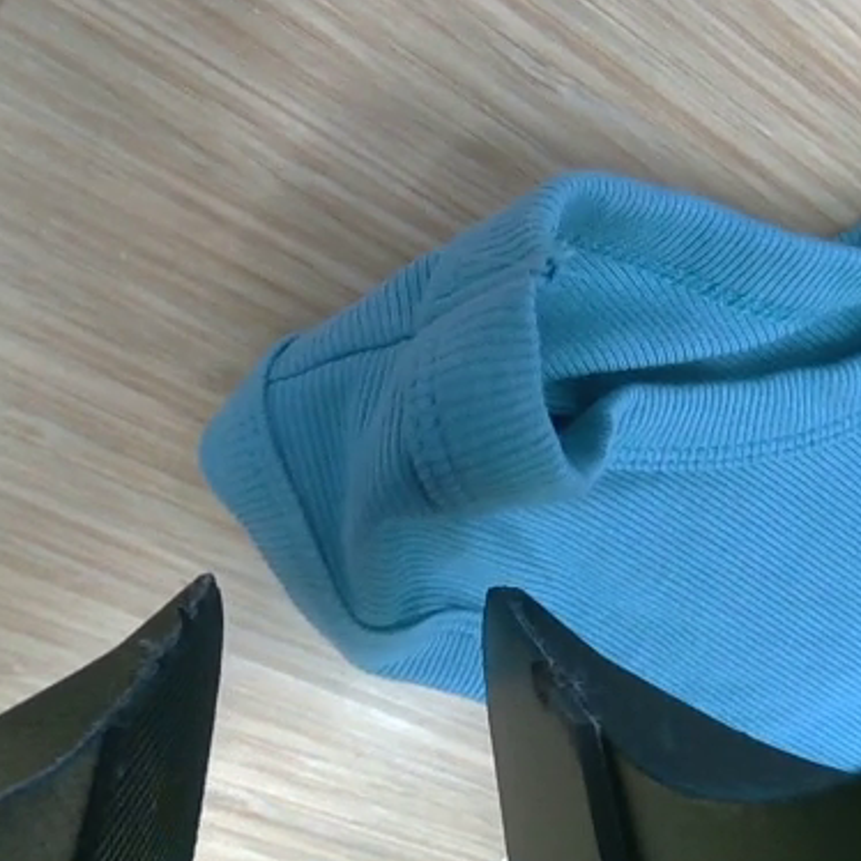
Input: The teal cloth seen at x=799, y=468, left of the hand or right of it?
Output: Hmm, right.
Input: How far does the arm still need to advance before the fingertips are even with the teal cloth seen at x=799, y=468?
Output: Roughly 4.0 centimeters ahead of the tips.
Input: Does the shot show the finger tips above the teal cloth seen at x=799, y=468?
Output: No.
